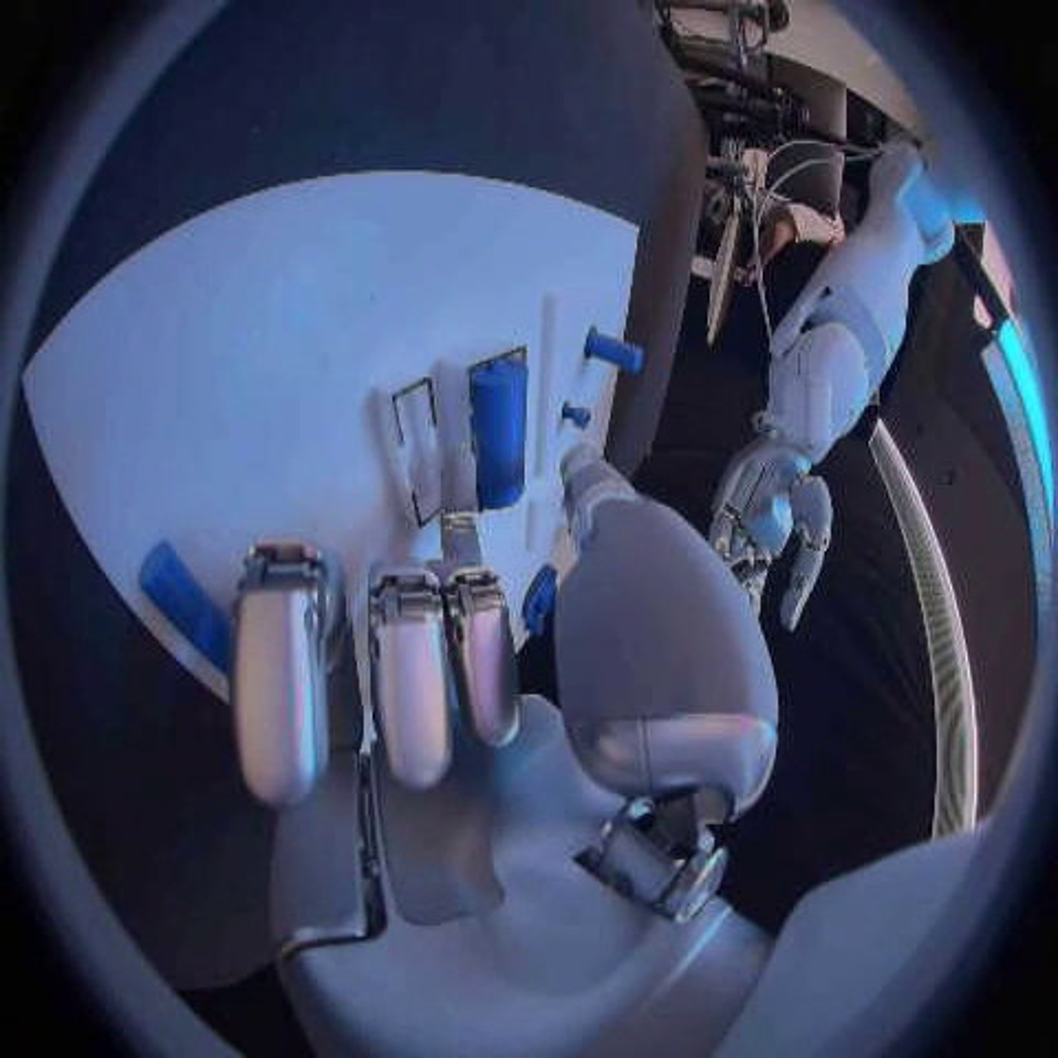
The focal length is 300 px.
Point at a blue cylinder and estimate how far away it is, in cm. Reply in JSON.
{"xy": [501, 430], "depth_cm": 13.6}
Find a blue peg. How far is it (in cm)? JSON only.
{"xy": [613, 351], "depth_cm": 20.1}
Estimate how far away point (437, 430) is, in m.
0.127
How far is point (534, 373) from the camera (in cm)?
18.4
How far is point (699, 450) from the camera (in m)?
1.238
